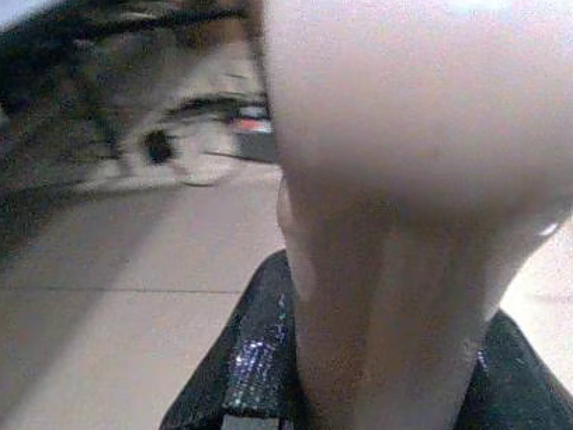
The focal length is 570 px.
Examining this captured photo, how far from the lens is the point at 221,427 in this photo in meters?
0.06

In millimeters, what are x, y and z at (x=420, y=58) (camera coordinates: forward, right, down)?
(58, 13, -16)

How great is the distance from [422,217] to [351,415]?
0.02m

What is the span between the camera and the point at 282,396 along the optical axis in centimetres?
6.2

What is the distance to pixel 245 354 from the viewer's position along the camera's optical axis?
0.07 meters

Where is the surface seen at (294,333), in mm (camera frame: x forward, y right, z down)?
(68, 1, 14)

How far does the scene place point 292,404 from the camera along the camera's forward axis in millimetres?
63

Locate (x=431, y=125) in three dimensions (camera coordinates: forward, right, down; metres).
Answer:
(0.059, 0.015, -0.009)

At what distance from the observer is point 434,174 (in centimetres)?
6.1

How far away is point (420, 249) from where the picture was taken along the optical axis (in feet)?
0.22

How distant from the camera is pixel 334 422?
0.06m

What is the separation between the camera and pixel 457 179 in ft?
0.20

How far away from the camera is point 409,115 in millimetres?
59
